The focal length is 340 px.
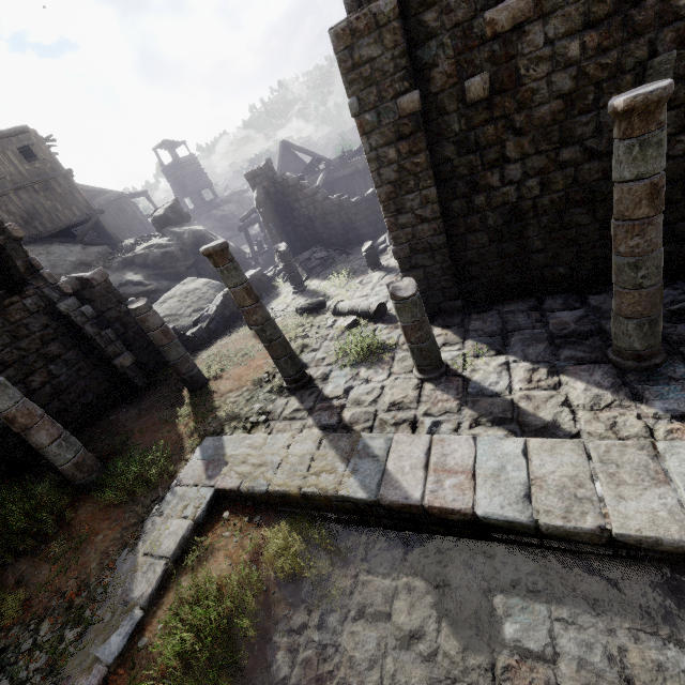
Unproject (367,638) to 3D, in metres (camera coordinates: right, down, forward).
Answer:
(0.30, 3.59, 4.15)

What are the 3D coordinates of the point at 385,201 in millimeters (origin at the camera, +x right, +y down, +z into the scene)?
(1006, -3267, 7949)

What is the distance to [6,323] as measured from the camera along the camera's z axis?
864 cm

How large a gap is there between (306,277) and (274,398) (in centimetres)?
943

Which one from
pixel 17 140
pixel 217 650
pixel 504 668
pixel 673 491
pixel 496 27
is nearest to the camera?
pixel 504 668

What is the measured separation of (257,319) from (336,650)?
5.88 metres

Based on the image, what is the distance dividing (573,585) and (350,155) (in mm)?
24654

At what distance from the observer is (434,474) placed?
4957mm

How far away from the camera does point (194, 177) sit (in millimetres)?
44469

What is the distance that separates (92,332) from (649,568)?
12.4 meters

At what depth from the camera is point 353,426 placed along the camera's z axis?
22.6 feet

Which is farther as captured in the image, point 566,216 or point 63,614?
point 566,216

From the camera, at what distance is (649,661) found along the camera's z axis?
3.21m

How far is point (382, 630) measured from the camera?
4.16 metres

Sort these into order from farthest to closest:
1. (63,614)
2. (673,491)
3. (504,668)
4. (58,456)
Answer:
(58,456)
(63,614)
(673,491)
(504,668)

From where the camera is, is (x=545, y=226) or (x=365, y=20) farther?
(x=545, y=226)

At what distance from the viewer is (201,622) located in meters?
4.55

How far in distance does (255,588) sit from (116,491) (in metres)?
4.18

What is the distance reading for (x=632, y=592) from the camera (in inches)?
143

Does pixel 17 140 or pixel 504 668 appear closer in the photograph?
pixel 504 668

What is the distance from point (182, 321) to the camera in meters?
16.0

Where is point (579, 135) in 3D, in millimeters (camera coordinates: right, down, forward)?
(4483, -3916, 6477)

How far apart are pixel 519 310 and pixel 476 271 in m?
1.41
